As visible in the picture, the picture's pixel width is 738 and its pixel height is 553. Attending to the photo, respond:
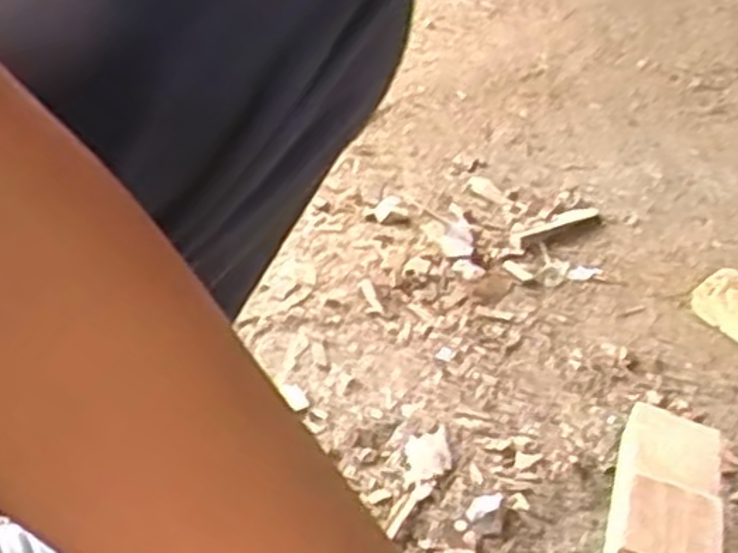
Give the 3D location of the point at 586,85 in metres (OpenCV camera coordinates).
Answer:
(0.218, -0.192, 0.955)

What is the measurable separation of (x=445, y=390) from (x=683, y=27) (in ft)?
2.110

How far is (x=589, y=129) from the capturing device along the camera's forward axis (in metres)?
0.894

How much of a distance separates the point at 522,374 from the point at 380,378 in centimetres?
10.1

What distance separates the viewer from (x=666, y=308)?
0.730 m

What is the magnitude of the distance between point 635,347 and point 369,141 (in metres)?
0.312

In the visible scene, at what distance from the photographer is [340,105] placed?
0.301 meters

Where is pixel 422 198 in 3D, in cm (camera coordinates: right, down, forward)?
(4.5, -6.6, 79.9)

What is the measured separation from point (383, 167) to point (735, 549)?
0.424 meters

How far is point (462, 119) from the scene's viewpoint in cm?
88.8

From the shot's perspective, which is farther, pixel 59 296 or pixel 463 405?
pixel 463 405

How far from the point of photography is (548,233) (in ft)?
2.511

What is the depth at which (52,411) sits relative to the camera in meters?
0.198

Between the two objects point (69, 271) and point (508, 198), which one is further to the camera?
point (508, 198)

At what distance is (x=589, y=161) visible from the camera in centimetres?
86.0

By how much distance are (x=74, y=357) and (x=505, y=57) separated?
32.95 inches

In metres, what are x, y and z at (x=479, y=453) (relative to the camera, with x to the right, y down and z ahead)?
(0.070, 0.113, 0.607)

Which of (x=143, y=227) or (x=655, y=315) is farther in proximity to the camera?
(x=655, y=315)

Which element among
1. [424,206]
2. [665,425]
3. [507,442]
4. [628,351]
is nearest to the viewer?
[665,425]

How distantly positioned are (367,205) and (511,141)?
0.572 feet

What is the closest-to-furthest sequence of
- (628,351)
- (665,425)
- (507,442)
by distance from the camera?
(665,425), (507,442), (628,351)

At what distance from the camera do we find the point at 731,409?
66.3cm

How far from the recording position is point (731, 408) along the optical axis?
0.664 meters
